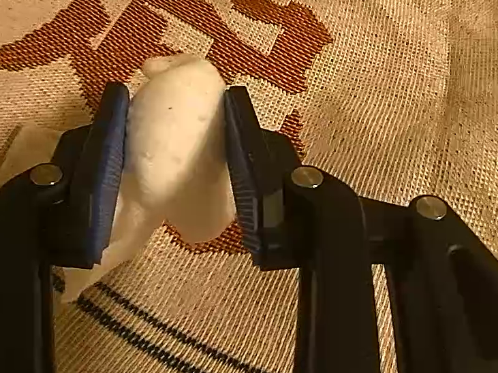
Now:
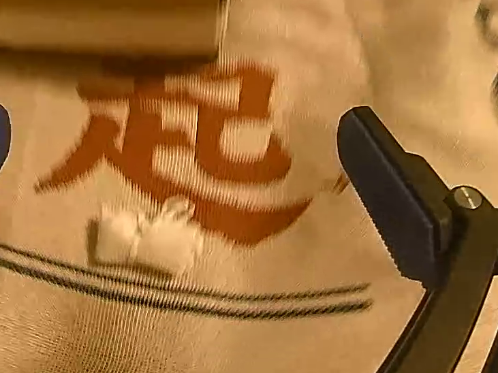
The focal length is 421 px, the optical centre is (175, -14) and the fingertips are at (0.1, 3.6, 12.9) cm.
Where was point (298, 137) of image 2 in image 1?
[324, 132]
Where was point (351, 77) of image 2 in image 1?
[425, 83]
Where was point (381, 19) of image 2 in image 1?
[488, 25]
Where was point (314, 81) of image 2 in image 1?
[375, 68]
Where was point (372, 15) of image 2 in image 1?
[478, 16]
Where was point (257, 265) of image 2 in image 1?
[197, 285]
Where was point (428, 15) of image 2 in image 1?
out of view
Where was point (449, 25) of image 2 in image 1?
out of view
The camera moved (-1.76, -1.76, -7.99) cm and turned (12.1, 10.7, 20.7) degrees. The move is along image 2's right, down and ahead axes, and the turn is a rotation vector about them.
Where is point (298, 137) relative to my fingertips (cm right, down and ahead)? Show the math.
Same point in image 1: (324, 132)
Lens distortion: too large to triangulate
Depth by eye ≈ 24.9 cm
Right of the camera ≈ 7.9 cm
Down from the camera ≈ 9.7 cm
From the fingertips = (right, down, depth) − fingertips = (7.9, 9.7, 24.9) − (0.1, 3.6, 12.9) = (7.8, 6.1, 12.0) cm
Between the fingers? no
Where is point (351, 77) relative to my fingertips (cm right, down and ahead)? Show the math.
Same point in image 1: (425, 83)
Lens distortion: too large to triangulate
Depth by eye ≈ 26.1 cm
Right of the camera ≈ 11.9 cm
Down from the camera ≈ 6.1 cm
From the fingertips = (right, down, depth) − fingertips = (11.9, 6.1, 26.1) − (0.1, 3.6, 12.9) = (11.8, 2.5, 13.2) cm
Between the fingers? no
